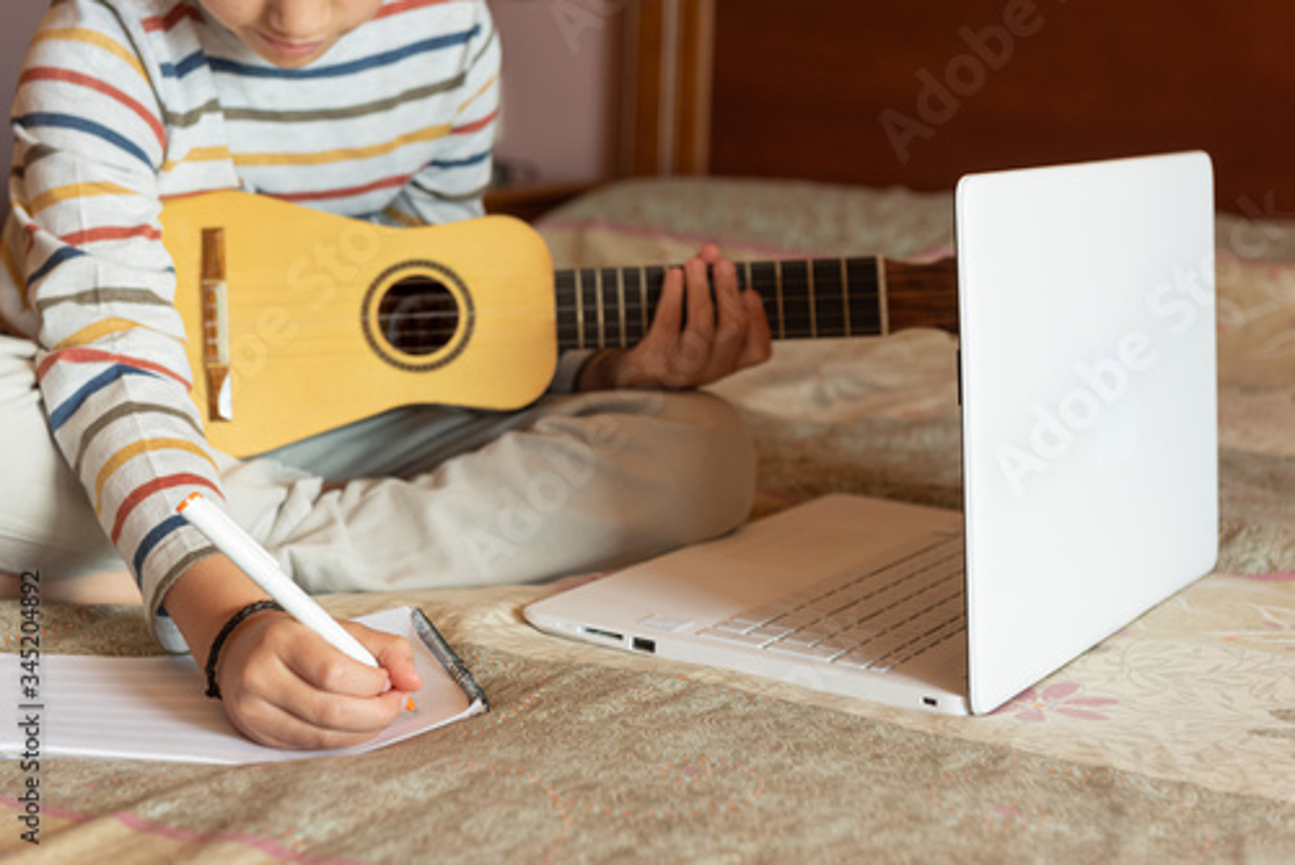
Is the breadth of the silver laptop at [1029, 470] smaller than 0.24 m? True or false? false
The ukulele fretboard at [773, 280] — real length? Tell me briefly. Roughly 0.24 m.
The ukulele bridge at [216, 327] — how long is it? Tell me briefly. Probably 0.13 m.
